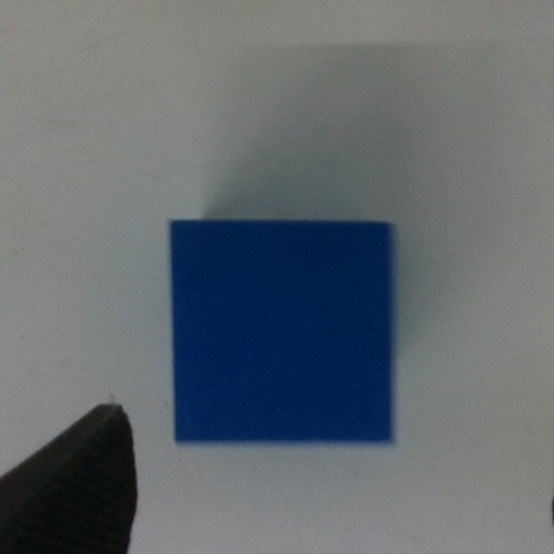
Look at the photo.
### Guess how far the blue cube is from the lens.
0.151 metres

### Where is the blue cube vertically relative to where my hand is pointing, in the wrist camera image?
Up: 0.017 metres

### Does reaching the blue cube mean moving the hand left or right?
Left

